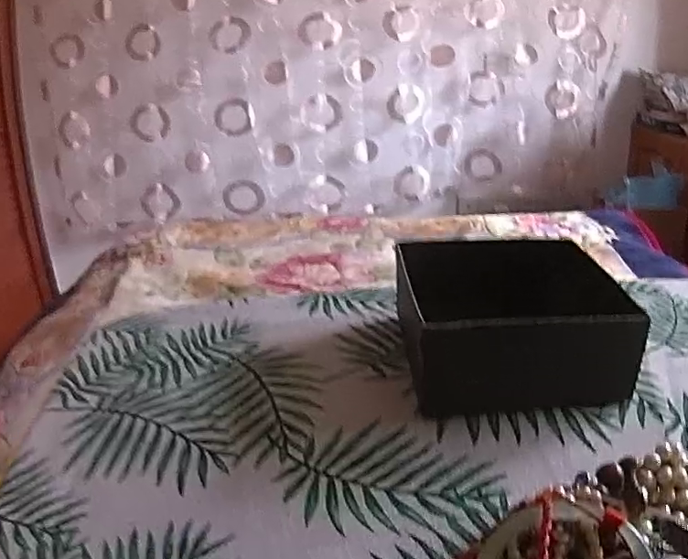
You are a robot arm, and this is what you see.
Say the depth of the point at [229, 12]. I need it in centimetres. 192 cm.
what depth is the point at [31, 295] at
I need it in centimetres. 118 cm.
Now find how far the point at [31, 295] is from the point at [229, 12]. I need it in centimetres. 128 cm.
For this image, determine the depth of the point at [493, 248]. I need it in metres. 0.38 m.
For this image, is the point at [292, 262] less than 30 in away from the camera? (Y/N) N.
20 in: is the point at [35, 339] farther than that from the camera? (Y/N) Y.
